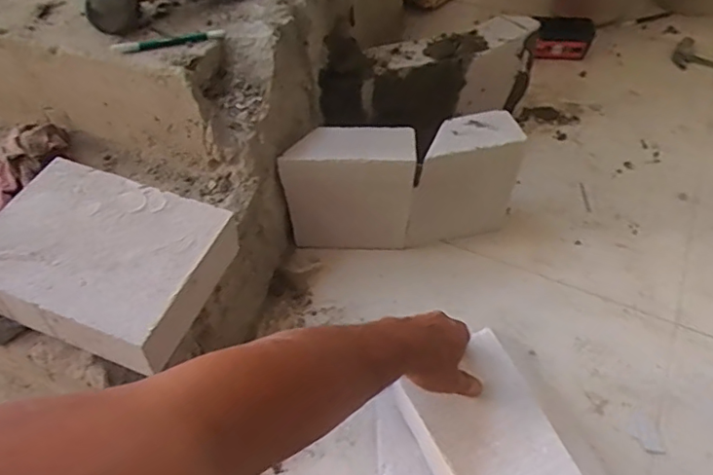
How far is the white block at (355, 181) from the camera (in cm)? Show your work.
Opposite edges: (277, 170), (415, 170)
Real span ≈ 22.1 cm
Apparent span = 415 - 277 = 138 px
Focal length ≈ 550 px
Depth = focal length * real span / apparent span = 550 * 22.1 / 138 = 88.1 cm
